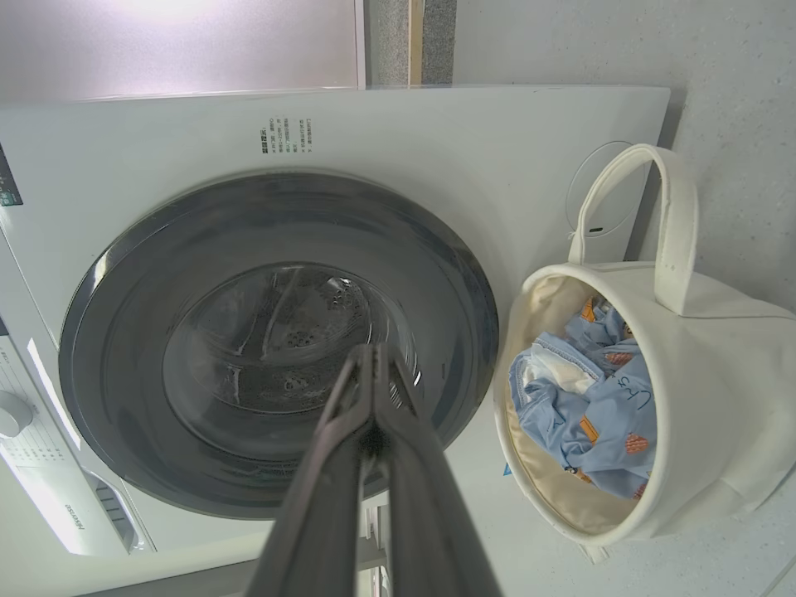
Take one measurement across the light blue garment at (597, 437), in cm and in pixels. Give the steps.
Actual size ≈ 15.2 cm
Edges: (565, 340), (616, 494)
Apparent size = √((616 - 565)² + (494 - 340)²) = 162 px
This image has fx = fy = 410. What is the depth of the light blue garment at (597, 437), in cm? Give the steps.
Depth = focal length × actual size / apparent size = 410 × 15.2 / 162 = 38.5 cm
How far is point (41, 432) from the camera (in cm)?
48.2
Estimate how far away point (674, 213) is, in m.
0.310
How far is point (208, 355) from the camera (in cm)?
49.2
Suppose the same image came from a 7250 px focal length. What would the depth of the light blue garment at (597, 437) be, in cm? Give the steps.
Depth = focal length × actual size / apparent size = 7250 × 15.2 / 162 = 680.2 cm
